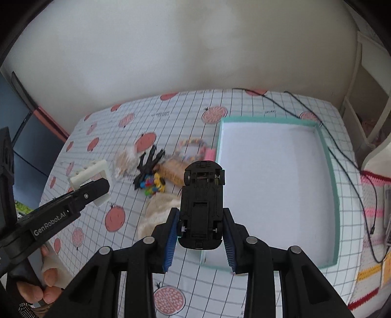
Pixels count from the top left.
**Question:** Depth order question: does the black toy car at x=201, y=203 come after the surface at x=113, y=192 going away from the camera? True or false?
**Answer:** false

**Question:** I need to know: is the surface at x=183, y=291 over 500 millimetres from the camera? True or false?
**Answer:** false

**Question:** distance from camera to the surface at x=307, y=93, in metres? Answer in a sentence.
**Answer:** From where the picture was taken, the surface at x=307, y=93 is about 0.365 metres away.

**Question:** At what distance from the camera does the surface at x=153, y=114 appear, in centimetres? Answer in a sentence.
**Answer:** The distance between the lens and the surface at x=153, y=114 is 44.4 centimetres.

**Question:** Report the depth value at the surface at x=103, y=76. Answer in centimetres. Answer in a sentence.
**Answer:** In camera coordinates, the surface at x=103, y=76 has a depth of 51.1 centimetres.

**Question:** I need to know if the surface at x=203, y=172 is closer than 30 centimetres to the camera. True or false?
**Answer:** true

